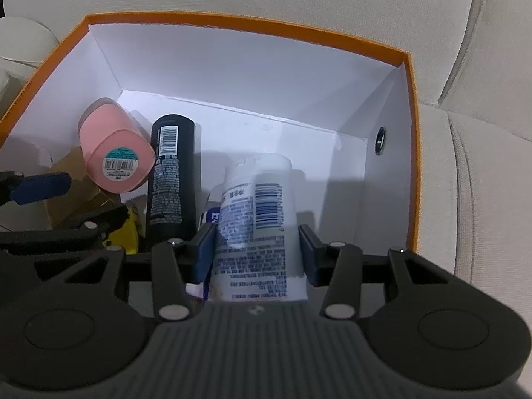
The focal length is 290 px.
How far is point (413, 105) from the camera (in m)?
0.144
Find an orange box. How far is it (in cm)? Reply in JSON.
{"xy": [243, 20], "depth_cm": 18.7}
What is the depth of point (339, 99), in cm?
21.9
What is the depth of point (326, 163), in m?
0.250
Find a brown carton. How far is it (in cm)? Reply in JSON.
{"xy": [74, 189], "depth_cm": 19.8}
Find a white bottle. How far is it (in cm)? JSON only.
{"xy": [258, 211], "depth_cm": 12.8}
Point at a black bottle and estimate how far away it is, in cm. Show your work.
Pixel: (170, 174)
Edges: (147, 182), (197, 182)
Size in the image = 197 - 147 = 50 px
Real size ≈ 4.2 cm
Depth = focal length × real size / size in the image = 290 × 4.2 / 50 = 24.4 cm
